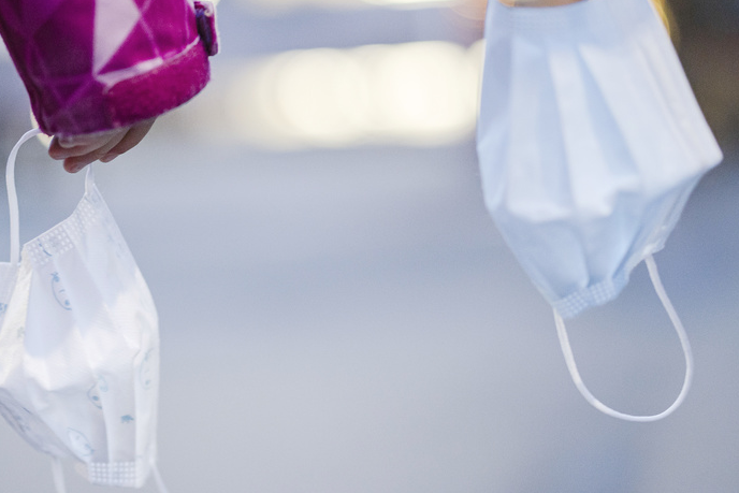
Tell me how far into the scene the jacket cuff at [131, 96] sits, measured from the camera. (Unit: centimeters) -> Close to 65.9 cm.
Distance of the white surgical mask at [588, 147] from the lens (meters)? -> Its depth is about 0.823 m.
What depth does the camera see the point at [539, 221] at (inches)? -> It's 32.4 in away.
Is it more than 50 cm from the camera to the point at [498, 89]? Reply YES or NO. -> YES
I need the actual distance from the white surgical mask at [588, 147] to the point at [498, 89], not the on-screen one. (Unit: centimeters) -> Best guess: 6.3 cm.
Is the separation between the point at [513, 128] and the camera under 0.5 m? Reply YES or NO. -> NO
